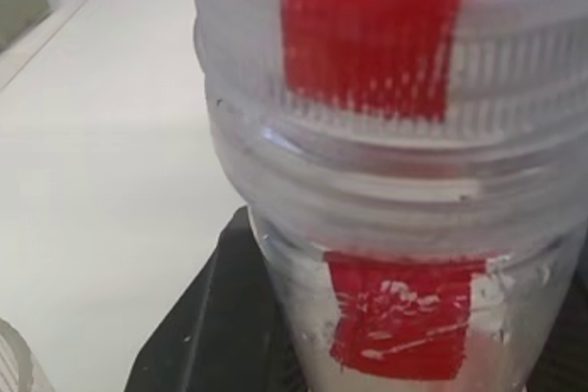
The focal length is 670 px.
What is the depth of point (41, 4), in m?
0.562
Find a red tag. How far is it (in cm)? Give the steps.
Pixel: (402, 326)
Edge pixels: (342, 315), (469, 321)
Apparent span = sqrt((469 - 342)^2 + (321 - 315)^2) = 127 px
Actual span ≈ 1.1 cm
Depth = focal length * actual span / apparent span = 670 * 1.1 / 127 = 5.8 cm
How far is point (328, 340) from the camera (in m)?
0.061
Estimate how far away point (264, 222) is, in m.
0.061
